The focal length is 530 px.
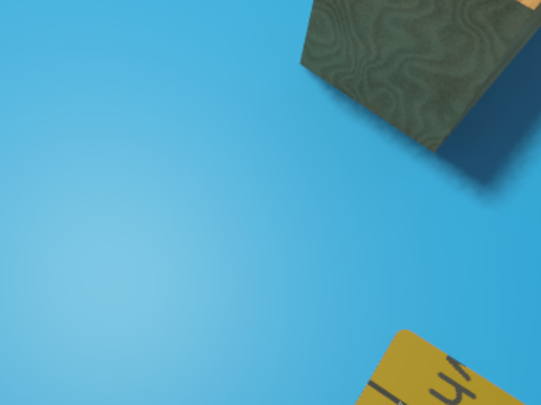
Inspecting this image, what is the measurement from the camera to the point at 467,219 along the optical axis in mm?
176

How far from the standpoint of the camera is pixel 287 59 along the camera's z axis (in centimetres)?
20.0

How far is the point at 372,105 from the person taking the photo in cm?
19.0

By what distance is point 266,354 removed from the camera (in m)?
0.149

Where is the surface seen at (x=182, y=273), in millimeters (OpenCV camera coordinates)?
(-27, 21, 157)

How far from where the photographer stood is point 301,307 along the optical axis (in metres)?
0.156

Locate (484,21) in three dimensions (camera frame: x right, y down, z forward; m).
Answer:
(0.054, -0.045, 0.143)

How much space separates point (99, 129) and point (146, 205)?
3.4cm

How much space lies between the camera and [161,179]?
17.1cm

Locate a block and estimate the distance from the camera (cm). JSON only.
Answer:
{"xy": [441, 0], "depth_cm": 14.7}

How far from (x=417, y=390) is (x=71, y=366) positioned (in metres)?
0.096

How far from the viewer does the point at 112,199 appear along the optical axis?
16.6 cm

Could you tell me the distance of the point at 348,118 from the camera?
19.0 centimetres
